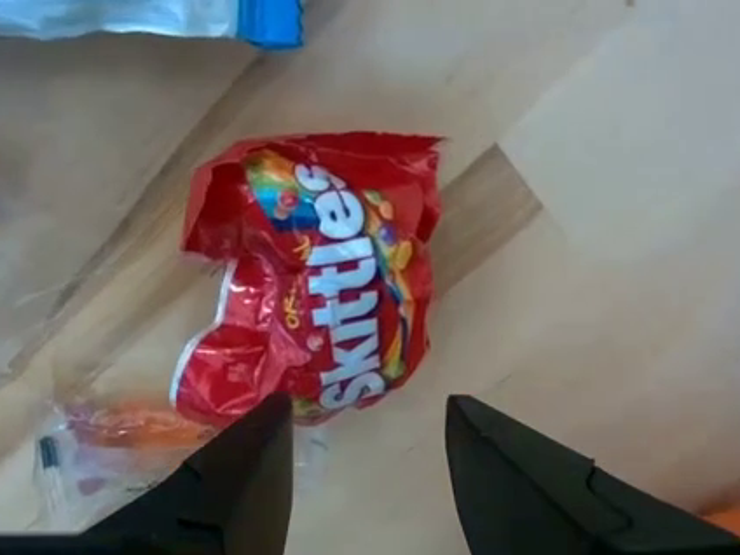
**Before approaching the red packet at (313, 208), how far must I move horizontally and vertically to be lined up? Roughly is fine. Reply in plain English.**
Correction is 11 mm left and 39 mm up.

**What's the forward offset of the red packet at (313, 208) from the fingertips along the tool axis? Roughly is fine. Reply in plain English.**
Approx. 5 mm.

